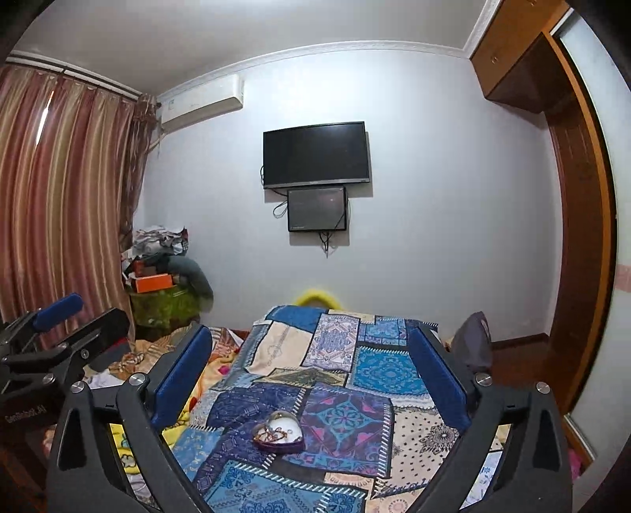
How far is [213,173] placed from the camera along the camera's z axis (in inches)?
70.02

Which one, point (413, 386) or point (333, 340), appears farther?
point (333, 340)

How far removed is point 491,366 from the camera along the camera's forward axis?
1.262m

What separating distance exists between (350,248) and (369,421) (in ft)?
4.258

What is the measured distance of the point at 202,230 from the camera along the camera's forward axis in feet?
6.081

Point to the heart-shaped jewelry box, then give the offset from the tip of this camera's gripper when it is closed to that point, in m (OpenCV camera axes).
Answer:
(279, 432), offset (-0.057, 0.294, 0.254)

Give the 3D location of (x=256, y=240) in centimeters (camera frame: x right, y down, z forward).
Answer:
(-37.4, -15.1, 176.4)

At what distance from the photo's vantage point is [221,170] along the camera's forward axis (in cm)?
176.0

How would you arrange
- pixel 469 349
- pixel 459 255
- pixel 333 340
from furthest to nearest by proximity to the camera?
pixel 459 255 → pixel 469 349 → pixel 333 340

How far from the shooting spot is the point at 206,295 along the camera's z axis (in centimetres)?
185.1

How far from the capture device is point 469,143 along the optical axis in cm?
133.4

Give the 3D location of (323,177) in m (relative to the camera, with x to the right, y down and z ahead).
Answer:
(0.106, -0.547, 1.538)

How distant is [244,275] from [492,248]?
1887 mm

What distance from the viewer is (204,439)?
0.366 m

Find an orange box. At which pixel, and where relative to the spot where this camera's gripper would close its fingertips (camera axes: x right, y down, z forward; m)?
(154, 282), offset (-1.076, 0.118, 1.333)

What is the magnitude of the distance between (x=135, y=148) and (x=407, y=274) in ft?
8.491

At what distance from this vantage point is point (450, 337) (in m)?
1.541

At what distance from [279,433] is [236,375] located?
282 mm
